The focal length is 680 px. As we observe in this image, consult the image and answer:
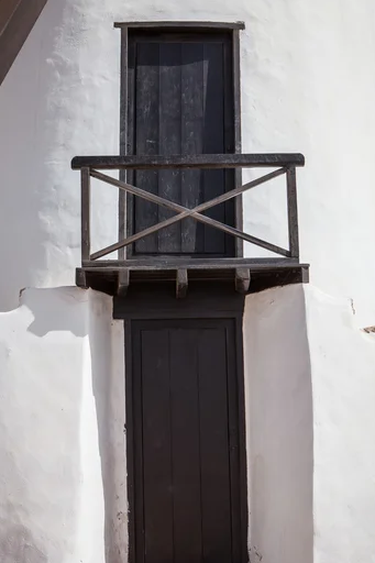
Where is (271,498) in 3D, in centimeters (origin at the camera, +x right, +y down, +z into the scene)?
(84, 218, 677)

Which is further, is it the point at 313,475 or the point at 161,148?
the point at 161,148

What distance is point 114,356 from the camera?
728 centimetres

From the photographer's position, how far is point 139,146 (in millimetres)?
7706

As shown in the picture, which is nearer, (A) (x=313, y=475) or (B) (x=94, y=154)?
(A) (x=313, y=475)

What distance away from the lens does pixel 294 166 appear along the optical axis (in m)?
6.60

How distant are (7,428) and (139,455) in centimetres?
151

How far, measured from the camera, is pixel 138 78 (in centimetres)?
786

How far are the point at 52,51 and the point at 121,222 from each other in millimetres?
2249

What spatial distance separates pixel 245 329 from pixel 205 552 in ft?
7.78

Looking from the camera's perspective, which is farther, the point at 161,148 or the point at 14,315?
the point at 161,148

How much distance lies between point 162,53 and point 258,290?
3.03m

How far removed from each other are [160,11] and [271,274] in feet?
11.1

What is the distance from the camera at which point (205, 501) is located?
7.09 m

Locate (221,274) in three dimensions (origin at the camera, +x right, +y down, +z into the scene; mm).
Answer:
(344, -72, 6843)

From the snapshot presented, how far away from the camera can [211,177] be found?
25.2 feet

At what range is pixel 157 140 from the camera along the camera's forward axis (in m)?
7.73

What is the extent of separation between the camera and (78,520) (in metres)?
6.15

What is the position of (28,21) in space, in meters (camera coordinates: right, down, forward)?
(-1.24, -2.03, 5.31)

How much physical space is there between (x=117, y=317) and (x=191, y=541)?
2479 mm

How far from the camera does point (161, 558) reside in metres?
7.00
